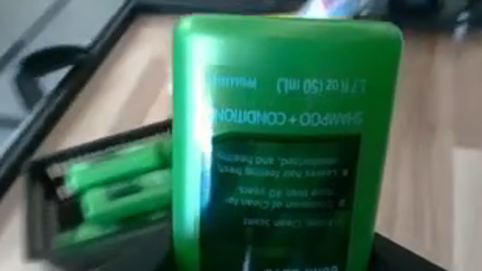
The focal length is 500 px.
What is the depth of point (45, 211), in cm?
43.6
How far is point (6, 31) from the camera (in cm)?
254.2
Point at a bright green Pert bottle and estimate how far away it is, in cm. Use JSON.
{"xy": [282, 171], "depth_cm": 7.9}
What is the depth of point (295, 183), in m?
0.08
